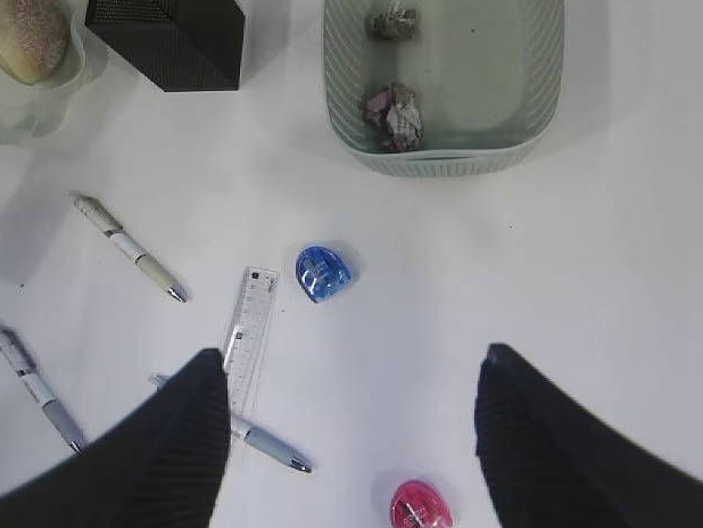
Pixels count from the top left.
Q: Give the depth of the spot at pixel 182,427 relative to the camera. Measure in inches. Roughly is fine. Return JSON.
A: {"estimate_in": 4}
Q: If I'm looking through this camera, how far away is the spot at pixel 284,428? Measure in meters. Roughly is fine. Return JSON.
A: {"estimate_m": 0.43}
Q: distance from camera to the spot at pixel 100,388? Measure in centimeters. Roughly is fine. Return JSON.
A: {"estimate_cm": 47}
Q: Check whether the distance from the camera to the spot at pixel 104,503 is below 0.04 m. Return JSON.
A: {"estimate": false}
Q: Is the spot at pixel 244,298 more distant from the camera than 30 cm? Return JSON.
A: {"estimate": true}
